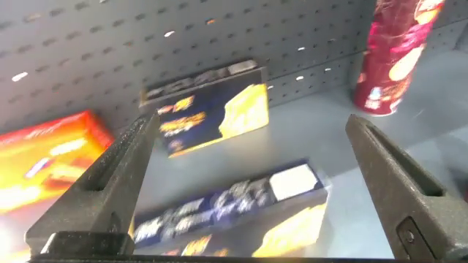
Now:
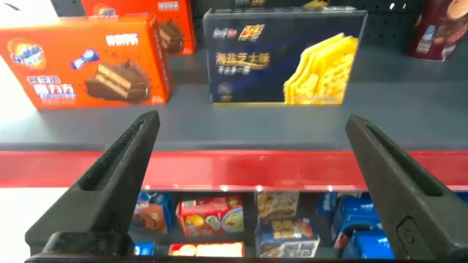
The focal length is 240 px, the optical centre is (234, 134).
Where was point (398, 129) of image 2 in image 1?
out of view
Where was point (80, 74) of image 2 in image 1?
out of view
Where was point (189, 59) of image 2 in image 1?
hidden
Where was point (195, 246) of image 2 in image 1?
out of view
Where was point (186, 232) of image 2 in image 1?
out of view
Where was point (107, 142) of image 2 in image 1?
out of view
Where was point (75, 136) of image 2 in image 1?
out of view
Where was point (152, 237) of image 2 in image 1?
out of view
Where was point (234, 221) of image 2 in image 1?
out of view
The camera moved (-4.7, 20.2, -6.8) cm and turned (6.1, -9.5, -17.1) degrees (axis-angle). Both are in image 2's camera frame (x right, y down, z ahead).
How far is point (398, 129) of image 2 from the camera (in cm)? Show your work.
Same point in image 1: out of view, so can't triangulate
Depth by eye ≈ 24.9 cm
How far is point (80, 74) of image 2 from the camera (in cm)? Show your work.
Same point in image 1: out of view, so can't triangulate
Depth by eye ≈ 27.4 cm
